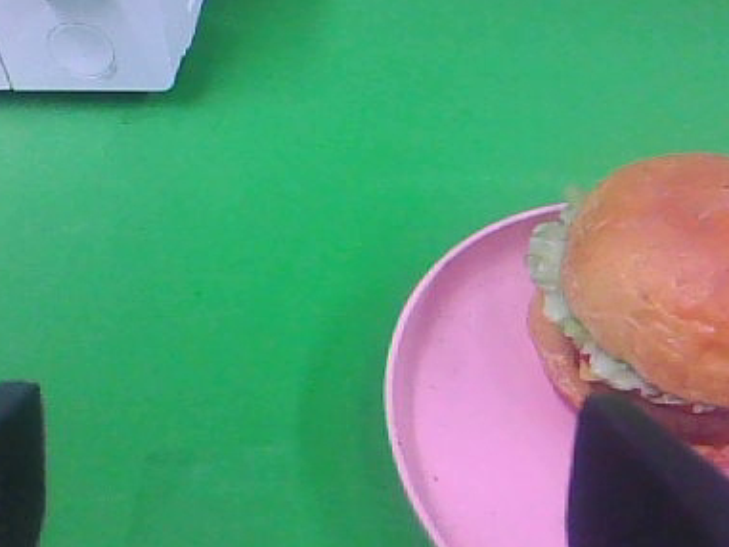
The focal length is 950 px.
> What's the camera depth reading for the spot at pixel x=513, y=62?
54.7 cm
> How far is the spot at pixel x=500, y=230 from me, looking through this camera?
43.2 cm
> Work out how far the spot at pixel x=287, y=73 is from the camera's viewpoint.
54.5 cm
> Determine the distance from the spot at pixel x=513, y=62 to the spot at pixel x=222, y=73.
16.8 cm
